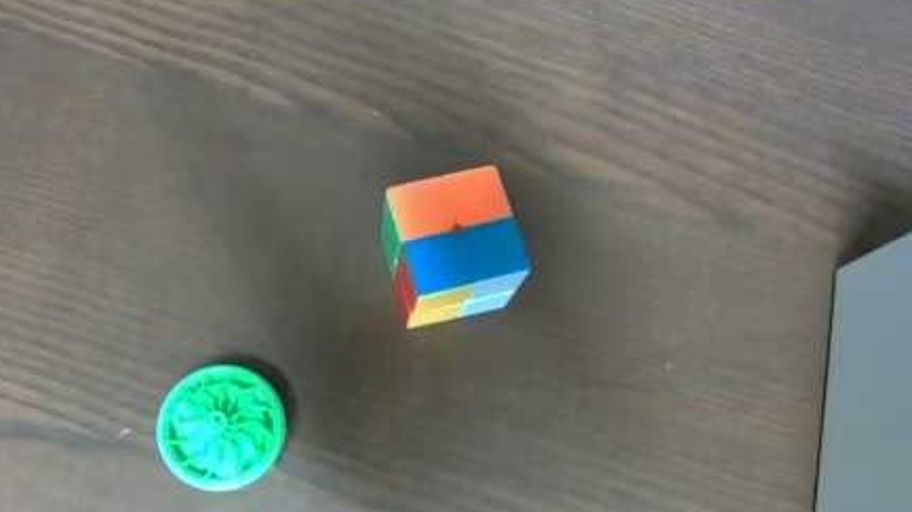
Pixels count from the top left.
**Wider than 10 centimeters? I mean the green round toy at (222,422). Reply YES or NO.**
NO.

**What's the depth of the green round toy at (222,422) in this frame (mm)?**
About 278 millimeters.

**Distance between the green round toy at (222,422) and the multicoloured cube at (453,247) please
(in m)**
About 0.118 meters.

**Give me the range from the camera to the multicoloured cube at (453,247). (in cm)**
About 28.0 centimeters.

